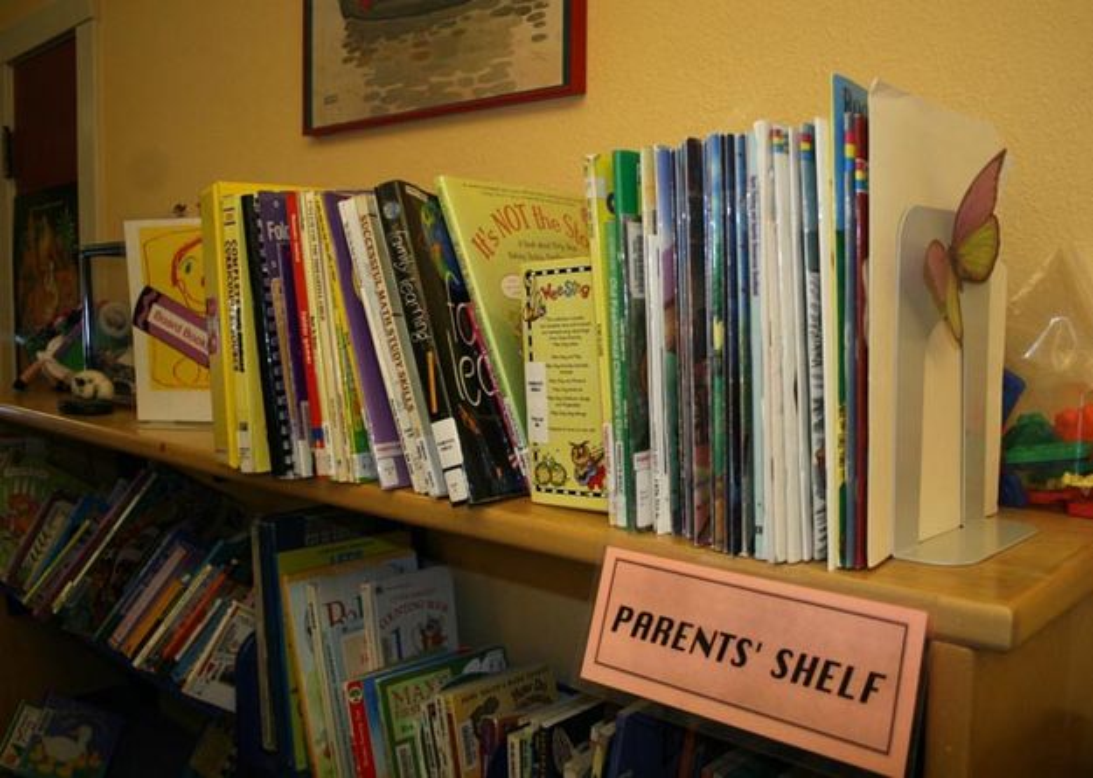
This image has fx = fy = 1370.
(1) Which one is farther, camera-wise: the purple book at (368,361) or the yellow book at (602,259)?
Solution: The purple book
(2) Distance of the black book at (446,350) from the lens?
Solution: 1101 millimeters
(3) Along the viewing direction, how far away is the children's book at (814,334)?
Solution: 881 millimeters
